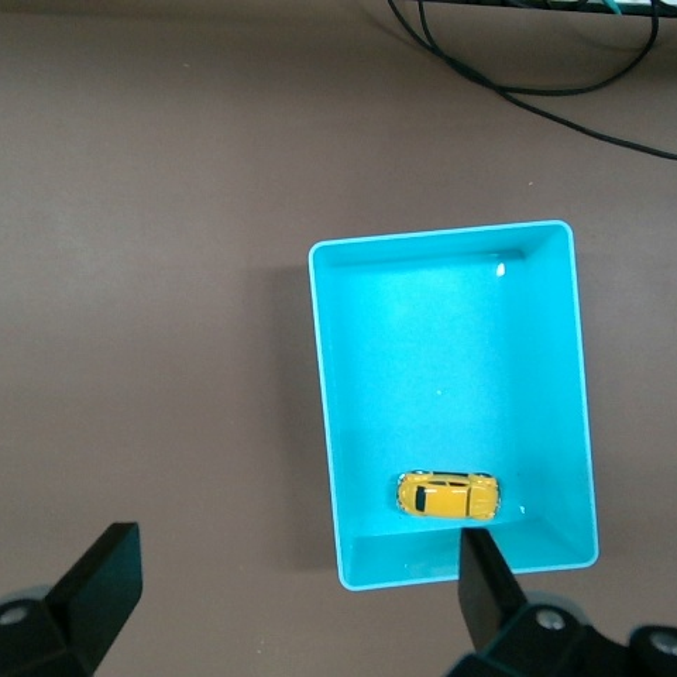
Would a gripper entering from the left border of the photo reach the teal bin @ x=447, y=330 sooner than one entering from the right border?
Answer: No
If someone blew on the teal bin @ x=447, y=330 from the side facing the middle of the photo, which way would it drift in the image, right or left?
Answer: Right
